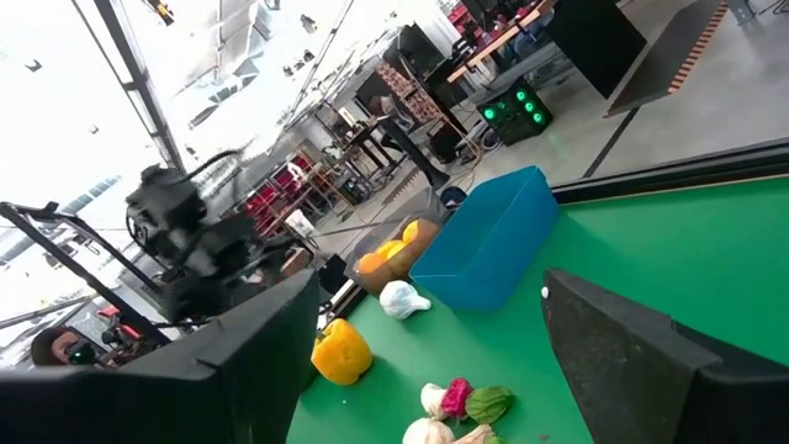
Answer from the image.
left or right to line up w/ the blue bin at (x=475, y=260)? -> Right, judging by the image.
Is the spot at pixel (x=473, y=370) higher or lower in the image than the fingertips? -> In the image, the spot at pixel (x=473, y=370) appears lower than the fingertips.
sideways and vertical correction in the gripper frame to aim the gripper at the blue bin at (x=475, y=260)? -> The gripper should go 7.6 centimetres right and 13.4 centimetres down.
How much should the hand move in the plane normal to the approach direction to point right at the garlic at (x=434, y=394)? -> That's 2.7 centimetres right and 22.2 centimetres down.
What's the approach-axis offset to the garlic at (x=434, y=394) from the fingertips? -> Roughly 19.1 centimetres ahead of the tips.
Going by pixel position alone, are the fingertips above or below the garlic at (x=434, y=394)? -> In the shot, the fingertips are above the garlic at (x=434, y=394).
